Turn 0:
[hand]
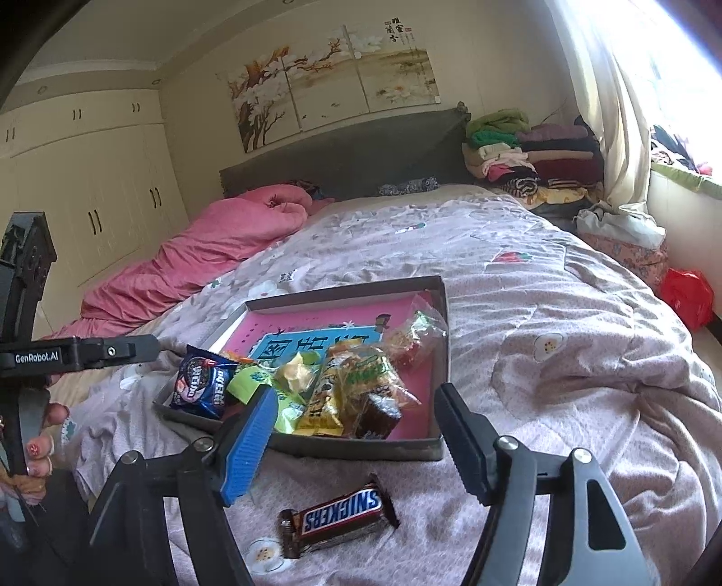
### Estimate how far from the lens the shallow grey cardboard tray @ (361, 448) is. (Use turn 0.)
roughly 0.162 m

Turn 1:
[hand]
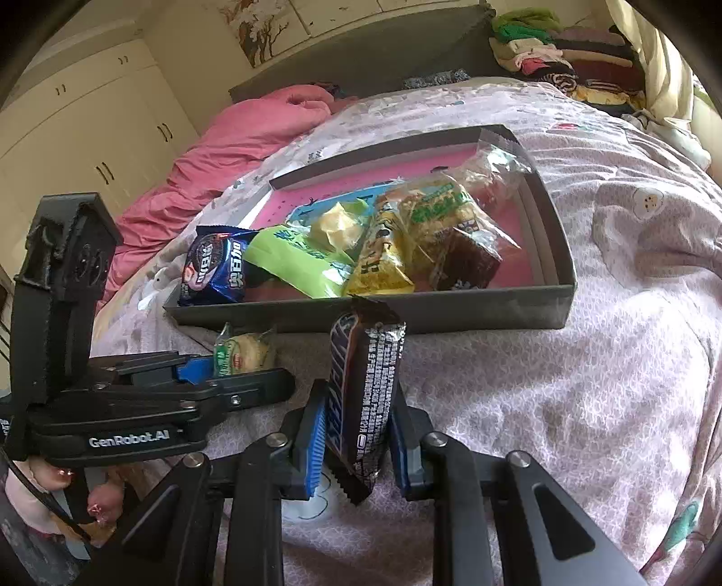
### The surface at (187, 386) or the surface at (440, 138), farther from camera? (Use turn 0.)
the surface at (440, 138)

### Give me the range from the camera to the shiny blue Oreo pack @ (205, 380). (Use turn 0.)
roughly 0.228 m

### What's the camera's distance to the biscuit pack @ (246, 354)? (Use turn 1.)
roughly 0.144 m

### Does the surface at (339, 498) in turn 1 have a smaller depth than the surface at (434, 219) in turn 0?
yes

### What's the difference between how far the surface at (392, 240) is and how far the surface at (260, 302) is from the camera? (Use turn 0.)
roughly 0.243 m

